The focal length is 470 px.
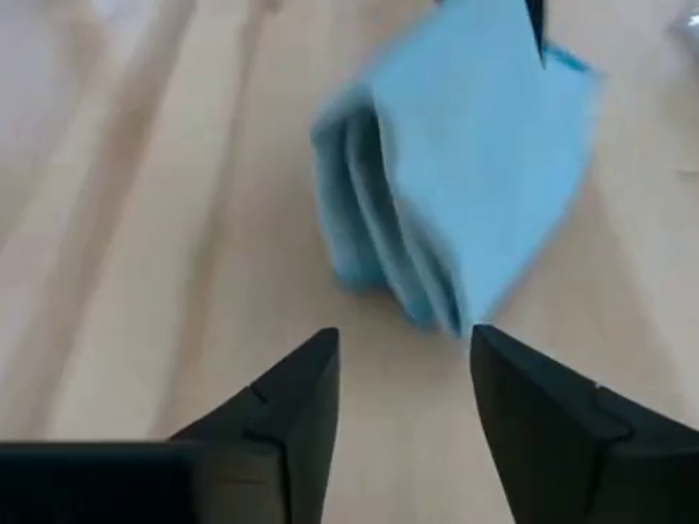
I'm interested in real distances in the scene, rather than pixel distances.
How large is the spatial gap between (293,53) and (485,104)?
192mm

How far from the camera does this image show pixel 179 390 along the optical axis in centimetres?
17.3

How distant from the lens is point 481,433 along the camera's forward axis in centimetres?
16.7

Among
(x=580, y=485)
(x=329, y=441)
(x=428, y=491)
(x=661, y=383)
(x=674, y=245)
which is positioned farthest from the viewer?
(x=674, y=245)

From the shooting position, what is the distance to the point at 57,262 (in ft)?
0.671

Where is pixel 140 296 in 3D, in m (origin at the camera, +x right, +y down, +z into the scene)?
(-0.086, 0.014, 0.196)

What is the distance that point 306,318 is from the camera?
192mm

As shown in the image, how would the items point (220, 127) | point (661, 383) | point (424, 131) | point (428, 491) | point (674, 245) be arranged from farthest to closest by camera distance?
point (220, 127) → point (674, 245) → point (661, 383) → point (428, 491) → point (424, 131)

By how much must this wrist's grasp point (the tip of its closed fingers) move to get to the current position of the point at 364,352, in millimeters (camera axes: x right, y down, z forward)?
(-7, 16, 75)

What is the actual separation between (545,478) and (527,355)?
0.022 meters

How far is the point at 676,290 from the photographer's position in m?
0.202

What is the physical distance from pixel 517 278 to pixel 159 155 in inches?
7.31

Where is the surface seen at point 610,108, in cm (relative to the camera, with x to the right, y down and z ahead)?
(15.4, -9.1, 27.4)

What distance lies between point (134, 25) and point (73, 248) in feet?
0.598

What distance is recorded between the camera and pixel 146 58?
0.954 ft

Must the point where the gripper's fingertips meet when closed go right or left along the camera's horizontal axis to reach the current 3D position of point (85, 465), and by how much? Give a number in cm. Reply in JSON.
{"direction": "left", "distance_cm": 3.2}

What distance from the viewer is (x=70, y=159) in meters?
0.240

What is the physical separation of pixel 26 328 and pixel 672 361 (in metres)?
0.256

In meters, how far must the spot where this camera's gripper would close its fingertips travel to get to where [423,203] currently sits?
0.041

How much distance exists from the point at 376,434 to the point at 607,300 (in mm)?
115

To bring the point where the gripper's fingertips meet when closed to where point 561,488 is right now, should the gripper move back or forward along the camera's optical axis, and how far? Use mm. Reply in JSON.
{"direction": "back", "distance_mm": 41}

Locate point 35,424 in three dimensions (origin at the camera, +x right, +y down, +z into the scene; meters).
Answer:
(-0.110, 0.057, 0.166)

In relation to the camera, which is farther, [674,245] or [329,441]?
[674,245]

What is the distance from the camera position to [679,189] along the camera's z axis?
0.237 m

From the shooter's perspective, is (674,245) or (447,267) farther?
(674,245)

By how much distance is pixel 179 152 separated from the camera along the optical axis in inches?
9.64

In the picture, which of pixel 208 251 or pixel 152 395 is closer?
pixel 152 395
